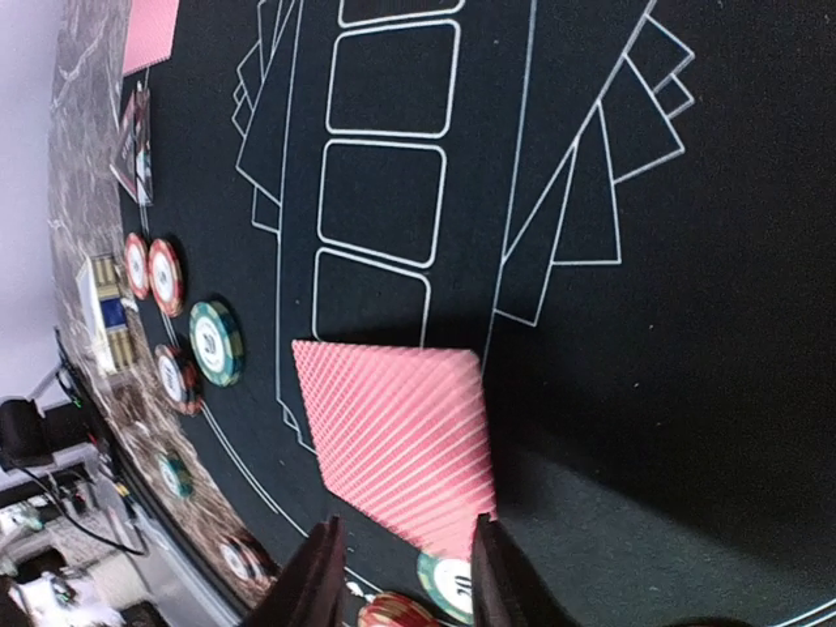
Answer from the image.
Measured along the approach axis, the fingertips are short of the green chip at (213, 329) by 10.5 centimetres.
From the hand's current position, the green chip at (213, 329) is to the left.
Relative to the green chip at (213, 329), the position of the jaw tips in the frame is lower.
